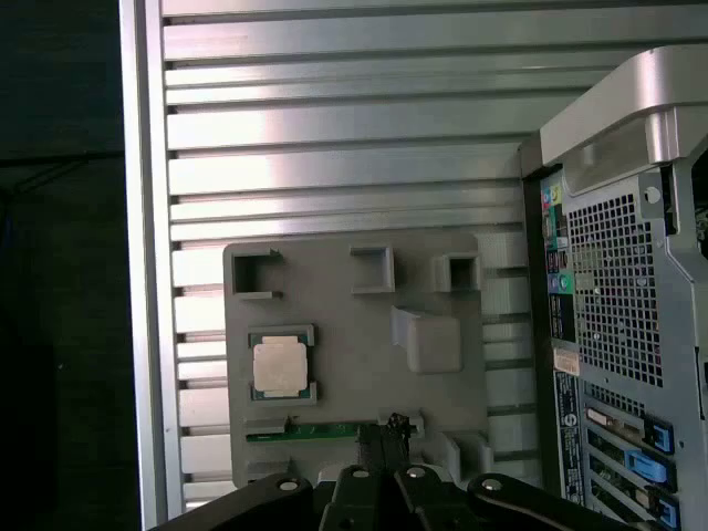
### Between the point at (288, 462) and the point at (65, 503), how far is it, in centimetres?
119.6

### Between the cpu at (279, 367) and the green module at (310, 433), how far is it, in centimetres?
6.1

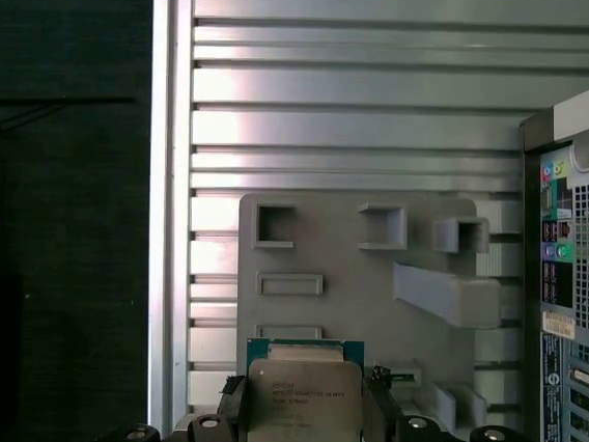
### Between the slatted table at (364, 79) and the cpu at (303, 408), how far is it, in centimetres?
31.6

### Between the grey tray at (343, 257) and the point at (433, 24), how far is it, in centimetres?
23.5

